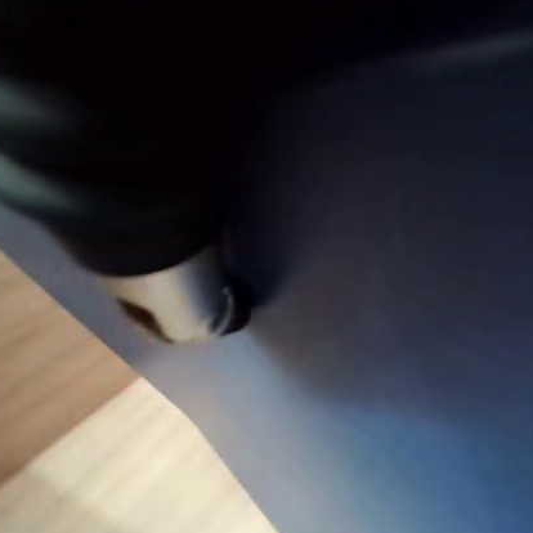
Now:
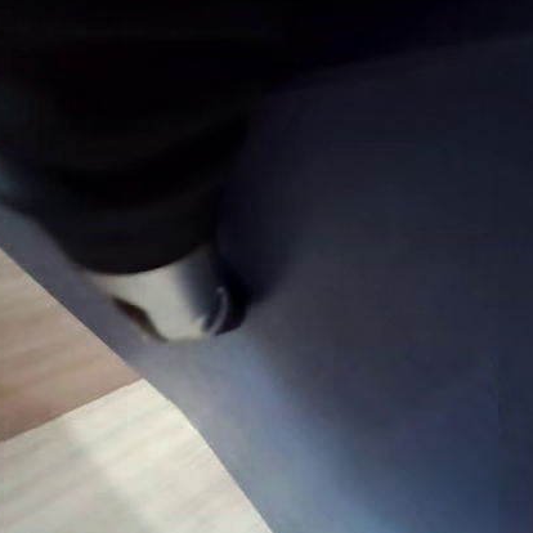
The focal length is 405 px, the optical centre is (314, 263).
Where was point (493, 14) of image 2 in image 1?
on the gripper
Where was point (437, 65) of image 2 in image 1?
on the gripper
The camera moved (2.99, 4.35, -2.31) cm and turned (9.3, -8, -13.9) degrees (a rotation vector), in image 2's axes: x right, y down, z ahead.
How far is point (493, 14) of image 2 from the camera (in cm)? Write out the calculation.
Match in image 1: it moves with the camera, so can't triangulate
Estimated depth ≈ 4.6 cm
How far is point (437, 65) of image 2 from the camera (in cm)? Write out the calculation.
Match in image 1: it moves with the camera, so can't triangulate
Estimated depth ≈ 4.9 cm
